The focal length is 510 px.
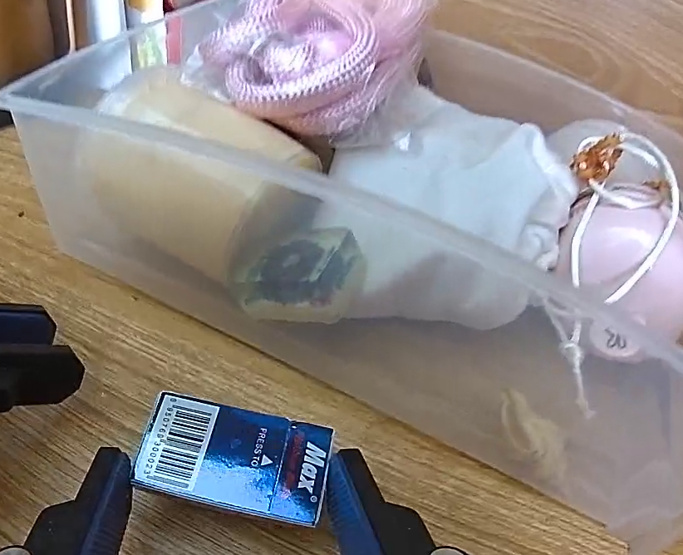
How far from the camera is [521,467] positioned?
0.142 meters

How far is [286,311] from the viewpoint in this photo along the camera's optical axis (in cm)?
14.7

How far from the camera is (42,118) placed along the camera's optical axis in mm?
131

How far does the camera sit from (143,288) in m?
0.175

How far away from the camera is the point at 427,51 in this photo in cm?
22.7

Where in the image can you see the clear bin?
(650, 359)

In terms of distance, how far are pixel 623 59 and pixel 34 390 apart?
0.374 metres

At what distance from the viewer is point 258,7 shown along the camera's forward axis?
0.551 ft

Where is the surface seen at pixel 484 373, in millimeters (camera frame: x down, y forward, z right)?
(23, 125, 37)

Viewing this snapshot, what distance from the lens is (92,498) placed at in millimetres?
84

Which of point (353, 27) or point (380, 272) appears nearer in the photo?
point (380, 272)

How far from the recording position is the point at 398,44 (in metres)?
0.187

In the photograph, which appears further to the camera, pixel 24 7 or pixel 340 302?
pixel 24 7

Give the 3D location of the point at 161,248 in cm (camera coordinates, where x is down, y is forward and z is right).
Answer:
(-1.0, 15.4, -5.6)

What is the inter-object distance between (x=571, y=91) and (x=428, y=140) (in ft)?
0.316

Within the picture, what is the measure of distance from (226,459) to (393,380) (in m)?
0.053

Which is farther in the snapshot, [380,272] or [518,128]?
[518,128]
